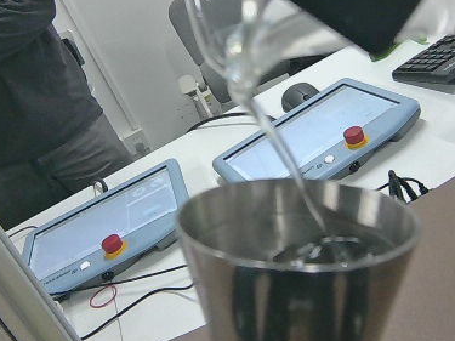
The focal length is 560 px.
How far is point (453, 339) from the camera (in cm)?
39.9
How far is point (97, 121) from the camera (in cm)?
150.1
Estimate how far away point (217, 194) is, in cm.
28.5
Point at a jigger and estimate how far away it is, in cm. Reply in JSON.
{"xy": [296, 314], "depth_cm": 17.5}
